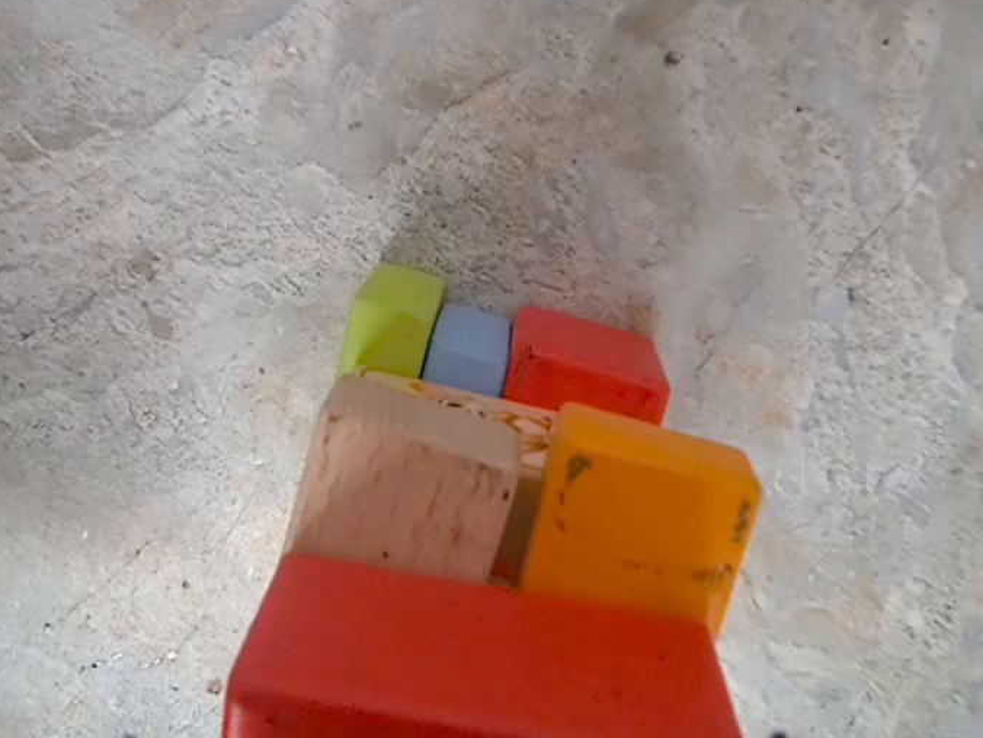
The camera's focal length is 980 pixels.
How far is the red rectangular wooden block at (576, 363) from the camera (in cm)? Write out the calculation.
Actual span ≈ 3.0 cm
Edge pixels: (509, 354), (665, 375)
Span in pixels = √((665 - 509)² + (375 - 354)²) = 157 px
Depth = focal length · actual span / span in pixels = 980 · 3.0 / 157 = 18.7 cm
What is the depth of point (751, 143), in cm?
19.7
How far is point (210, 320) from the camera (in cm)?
21.3
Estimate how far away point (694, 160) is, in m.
0.198
